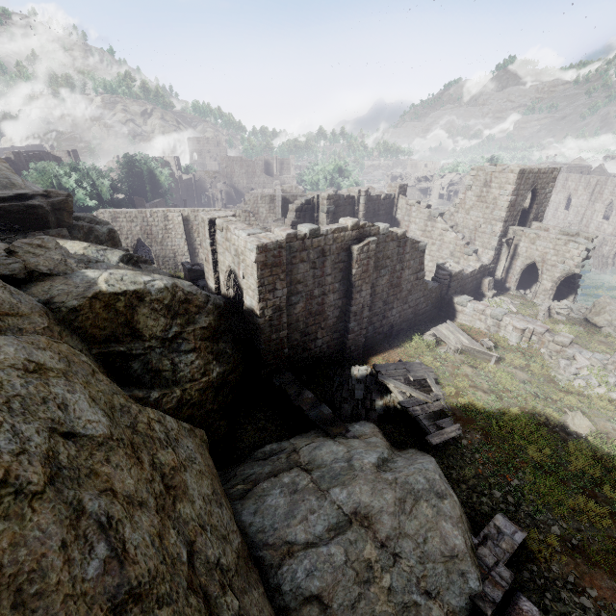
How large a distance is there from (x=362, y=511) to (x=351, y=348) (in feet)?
30.6

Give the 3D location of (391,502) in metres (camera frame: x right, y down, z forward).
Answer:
(2.17, 5.08, 8.03)

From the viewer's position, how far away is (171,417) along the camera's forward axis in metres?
7.51

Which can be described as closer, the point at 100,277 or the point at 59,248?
the point at 100,277

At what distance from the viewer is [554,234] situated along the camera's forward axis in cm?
2395

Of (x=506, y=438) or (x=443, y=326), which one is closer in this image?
(x=506, y=438)

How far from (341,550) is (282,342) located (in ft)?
25.7

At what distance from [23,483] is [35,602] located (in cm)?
115

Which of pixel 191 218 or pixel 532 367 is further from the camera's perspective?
pixel 191 218

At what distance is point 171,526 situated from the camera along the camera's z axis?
5.15m

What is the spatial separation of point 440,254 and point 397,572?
2393 cm

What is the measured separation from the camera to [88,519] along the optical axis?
3.91 metres

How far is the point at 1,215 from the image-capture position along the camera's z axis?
12.5 meters

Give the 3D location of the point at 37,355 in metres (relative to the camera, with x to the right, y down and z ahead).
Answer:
(-4.41, 0.78, 5.01)

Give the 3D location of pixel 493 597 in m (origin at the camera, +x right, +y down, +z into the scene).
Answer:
(4.16, 6.50, 6.92)

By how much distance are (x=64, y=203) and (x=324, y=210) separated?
1551cm

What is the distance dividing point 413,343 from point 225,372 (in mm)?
11313

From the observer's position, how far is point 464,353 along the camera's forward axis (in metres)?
17.6

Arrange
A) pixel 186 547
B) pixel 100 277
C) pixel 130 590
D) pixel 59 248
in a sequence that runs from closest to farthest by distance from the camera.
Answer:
pixel 130 590
pixel 186 547
pixel 100 277
pixel 59 248

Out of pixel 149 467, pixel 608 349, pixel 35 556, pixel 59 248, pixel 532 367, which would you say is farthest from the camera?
pixel 608 349

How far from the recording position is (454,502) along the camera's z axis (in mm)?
8383

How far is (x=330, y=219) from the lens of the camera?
23.6 meters

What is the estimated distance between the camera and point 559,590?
7680 millimetres
